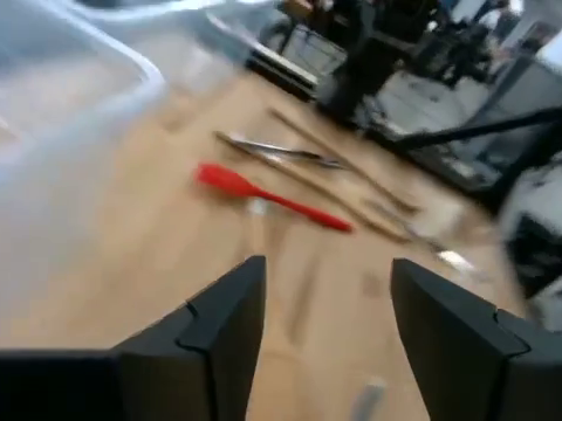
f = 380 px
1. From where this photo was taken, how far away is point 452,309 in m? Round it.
Roughly 0.07m.
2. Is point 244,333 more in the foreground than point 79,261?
Yes.
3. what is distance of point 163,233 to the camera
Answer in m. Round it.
Roughly 0.35m.
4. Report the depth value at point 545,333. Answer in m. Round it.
Roughly 0.06m.
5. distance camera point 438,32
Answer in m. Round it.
Roughly 0.53m.
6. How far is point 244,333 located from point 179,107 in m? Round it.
Roughly 0.49m.
